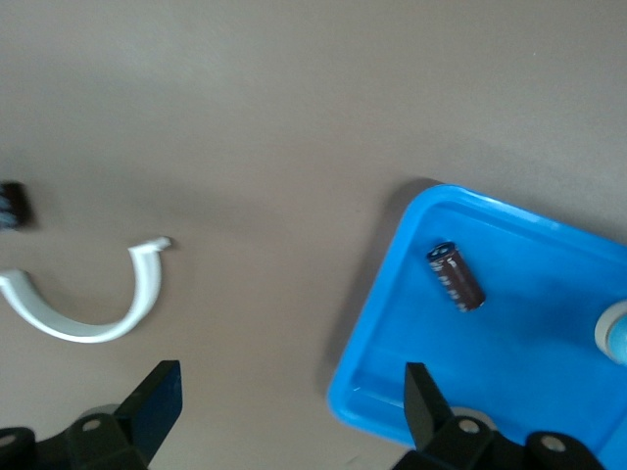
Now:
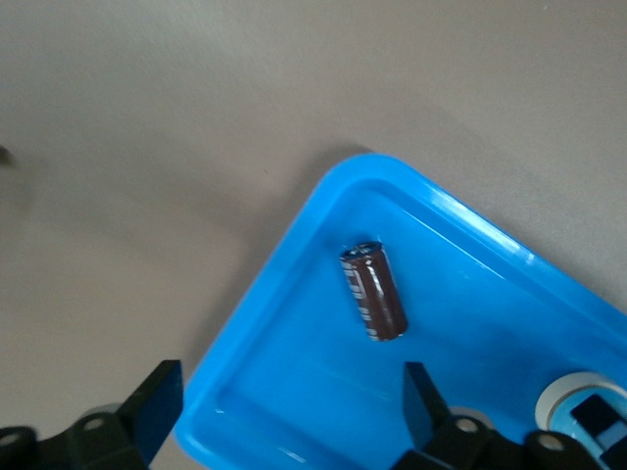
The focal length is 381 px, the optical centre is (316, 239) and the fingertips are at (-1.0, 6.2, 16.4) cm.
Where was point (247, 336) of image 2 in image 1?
[373, 329]
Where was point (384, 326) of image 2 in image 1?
[469, 299]
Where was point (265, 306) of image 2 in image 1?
[384, 306]
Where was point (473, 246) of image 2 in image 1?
[517, 228]
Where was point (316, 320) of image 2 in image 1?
[417, 307]
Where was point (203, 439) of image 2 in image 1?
[352, 410]
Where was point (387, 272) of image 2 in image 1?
[462, 262]
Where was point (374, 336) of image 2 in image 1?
[463, 308]
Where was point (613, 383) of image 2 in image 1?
out of view
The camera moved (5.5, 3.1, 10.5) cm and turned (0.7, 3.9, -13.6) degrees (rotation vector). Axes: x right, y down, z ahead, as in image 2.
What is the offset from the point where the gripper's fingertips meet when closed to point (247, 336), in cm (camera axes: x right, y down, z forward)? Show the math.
In image 1: (373, 329)
Lens distortion: small
Corrected for the turn = (373, 329) rotated by (-0.7, -3.9, 13.6) degrees = (324, 341)
Parallax in x = 324 - 247 = 77 px
Pixels from centre = 324 - 316 = 8 px
Depth = (focal length · move right - pixels from centre · move ahead) / parallax = (381 · 5.5 - 8 · 10.5) / 77 = (2095.5 - 84) / 77 = 2011.5 / 77 = 26.1 cm
Right of the camera = (x - centre x) · depth / focal length = (247 - 316) · 26.1 / 381 = -4.7 cm
Down from the camera = (y - centre y) · depth / focal length = (336 - 239) · 26.1 / 381 = 6.6 cm
Offset = (right, down, depth) - fingertips = (-4.7, 6.6, 26.1) - (-1.0, 6.2, 16.4) = (-3.7, 0.4, 9.7) cm
Would closing now pinch that exact spot? no
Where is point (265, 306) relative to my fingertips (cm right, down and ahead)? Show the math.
In image 1: (384, 306)
Lens distortion: small
Corrected for the turn = (384, 306) rotated by (-0.7, -3.9, 13.6) degrees = (340, 321)
Parallax in x = 340 - 265 = 75 px
Pixels from centre = 340 - 316 = 24 px
Depth = (focal length · move right - pixels from centre · move ahead) / parallax = (381 · 5.5 - 24 · 10.5) / 75 = (2095.5 - 252) / 75 = 1843.5 / 75 = 24.6 cm
Right of the camera = (x - centre x) · depth / focal length = (265 - 316) · 24.6 / 381 = -3.3 cm
Down from the camera = (y - centre y) · depth / focal length = (306 - 239) · 24.6 / 381 = 4.3 cm
Offset = (right, down, depth) - fingertips = (-3.3, 4.3, 24.6) - (-1.0, 6.2, 16.4) = (-2.3, -1.9, 8.2) cm
Would closing now pinch that exact spot? no
